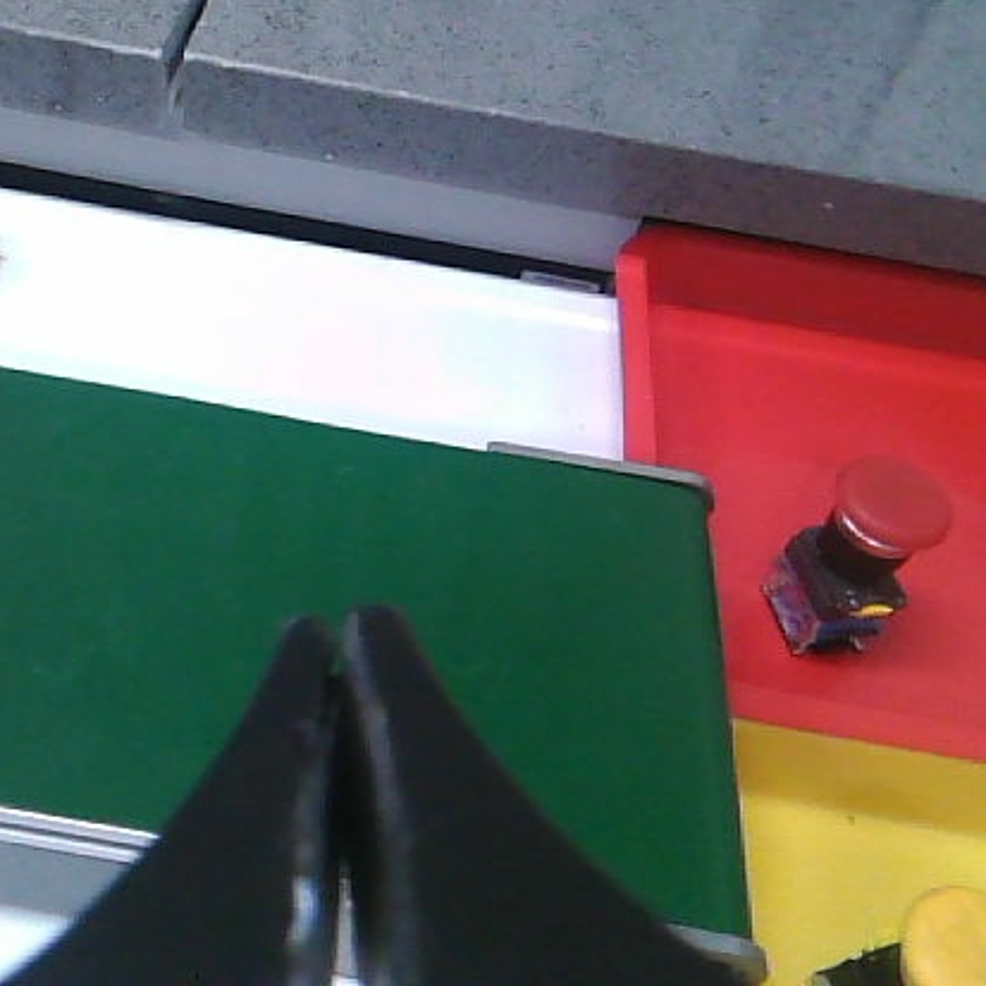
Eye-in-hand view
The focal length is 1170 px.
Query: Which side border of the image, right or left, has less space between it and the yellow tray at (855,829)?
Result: right
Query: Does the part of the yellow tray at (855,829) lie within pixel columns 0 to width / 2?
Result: no
